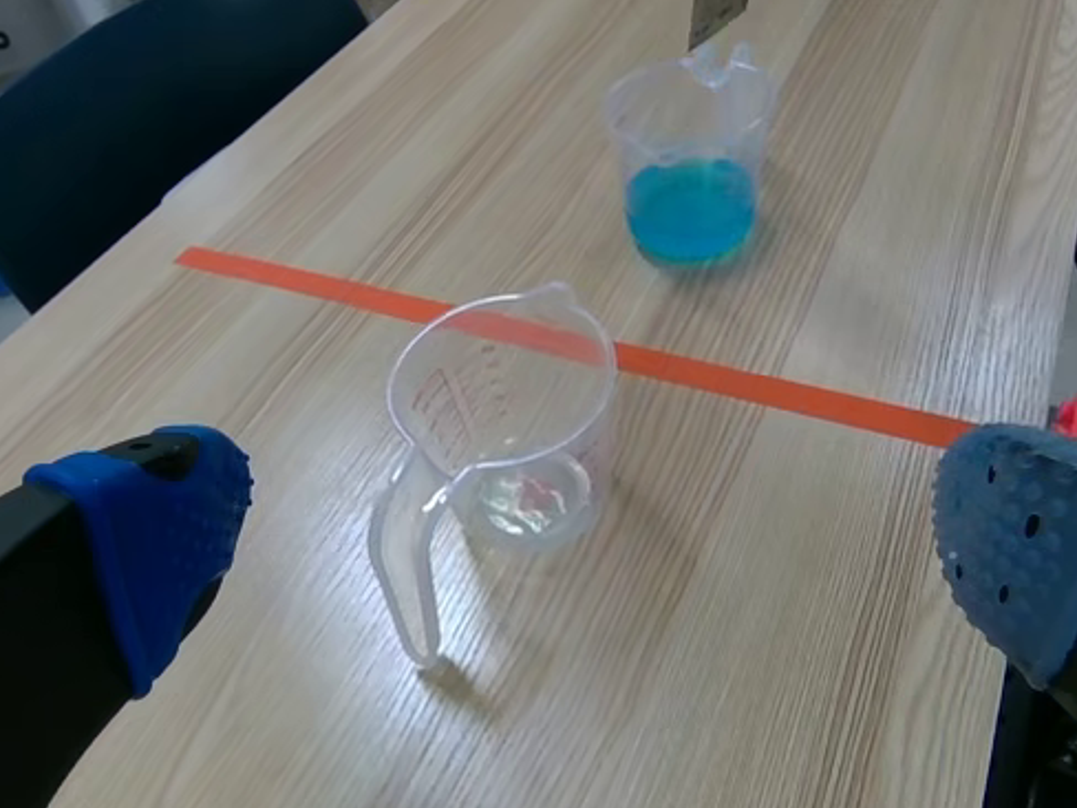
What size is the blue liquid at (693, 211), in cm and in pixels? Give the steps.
Real size: about 7.1 cm
Edges: (627, 211), (753, 211)
Size in the image = 753 - 627 = 126 px
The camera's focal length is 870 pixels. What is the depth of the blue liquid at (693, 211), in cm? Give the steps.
Depth = focal length * real size / size in the image = 870 * 7.1 / 126 = 49.0 cm
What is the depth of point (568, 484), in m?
0.38
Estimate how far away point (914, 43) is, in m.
0.64
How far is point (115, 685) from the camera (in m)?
0.09
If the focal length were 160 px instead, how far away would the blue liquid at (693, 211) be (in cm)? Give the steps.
Depth = focal length * real size / size in the image = 160 * 7.1 / 126 = 9.0 cm
